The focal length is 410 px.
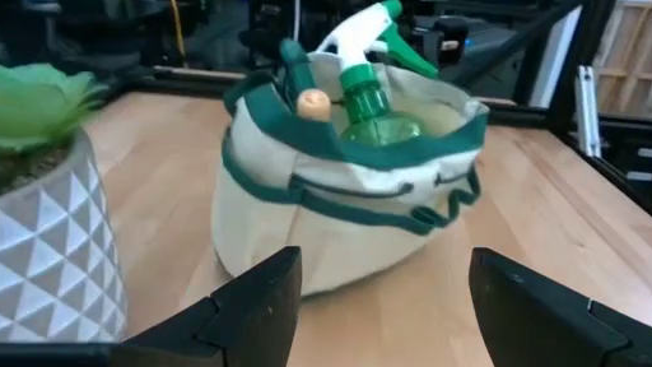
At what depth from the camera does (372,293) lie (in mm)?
314

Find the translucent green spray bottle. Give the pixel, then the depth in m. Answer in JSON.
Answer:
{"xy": [375, 93], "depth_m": 0.327}

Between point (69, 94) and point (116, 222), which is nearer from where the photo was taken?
point (69, 94)

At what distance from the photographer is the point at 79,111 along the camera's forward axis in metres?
0.20

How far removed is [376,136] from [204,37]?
123.73 inches

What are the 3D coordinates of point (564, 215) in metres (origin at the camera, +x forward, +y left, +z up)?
(0.436, -0.262, -0.036)

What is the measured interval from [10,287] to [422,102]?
11.61 inches

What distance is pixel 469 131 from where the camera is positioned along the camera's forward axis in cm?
28.0

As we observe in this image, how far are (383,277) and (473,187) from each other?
0.10 meters

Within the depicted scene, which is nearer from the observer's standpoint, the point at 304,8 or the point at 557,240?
the point at 557,240

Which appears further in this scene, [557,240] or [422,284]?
[557,240]

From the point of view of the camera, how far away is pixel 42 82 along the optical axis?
197 millimetres

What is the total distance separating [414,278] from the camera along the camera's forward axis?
13.06 inches

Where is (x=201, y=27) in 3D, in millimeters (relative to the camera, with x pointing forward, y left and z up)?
(3105, 914, 1151)

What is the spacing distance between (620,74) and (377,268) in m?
3.12

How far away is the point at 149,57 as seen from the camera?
2.23 meters

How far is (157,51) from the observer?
7.413ft

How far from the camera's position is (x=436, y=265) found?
0.35 metres
